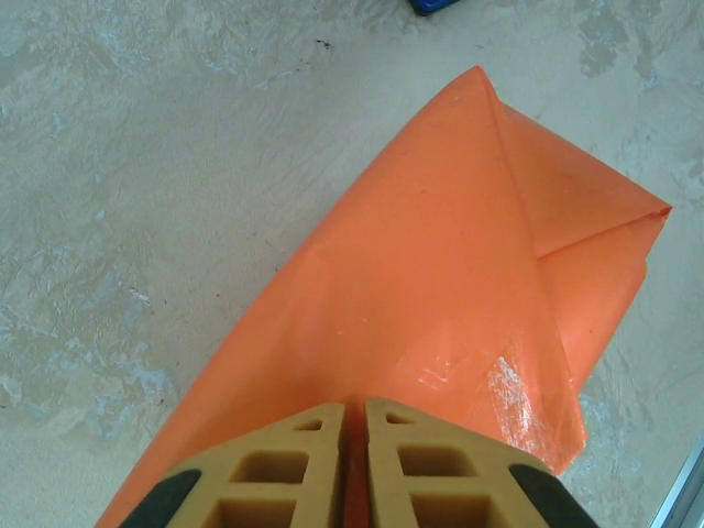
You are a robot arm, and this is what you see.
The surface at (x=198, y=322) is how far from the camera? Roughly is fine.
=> Somewhere near 23 centimeters.
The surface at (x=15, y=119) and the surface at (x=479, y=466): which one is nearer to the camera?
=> Going with the surface at (x=479, y=466).
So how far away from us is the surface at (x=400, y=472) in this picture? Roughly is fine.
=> 6 centimeters.
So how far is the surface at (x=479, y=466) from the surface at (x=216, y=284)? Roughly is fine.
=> 19 centimeters
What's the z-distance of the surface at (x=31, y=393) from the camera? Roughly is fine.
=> Estimated at 20 centimeters.
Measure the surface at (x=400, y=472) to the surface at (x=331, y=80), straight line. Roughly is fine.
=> Around 24 centimeters, point to point.
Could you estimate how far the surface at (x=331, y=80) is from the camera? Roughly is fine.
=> 26 centimeters or so.
